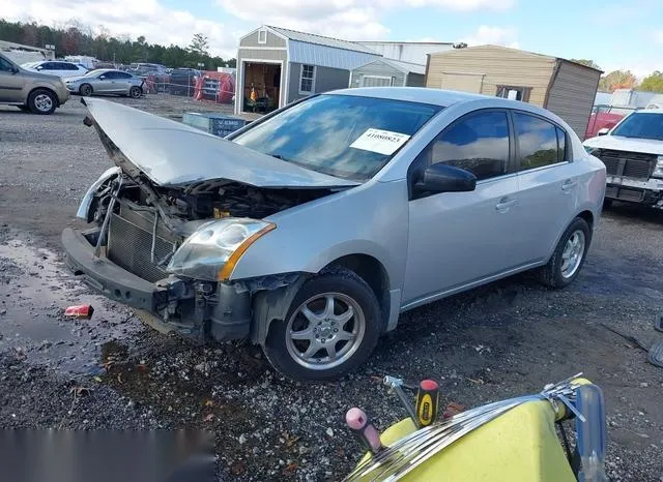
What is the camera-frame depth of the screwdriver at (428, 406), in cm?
178.8
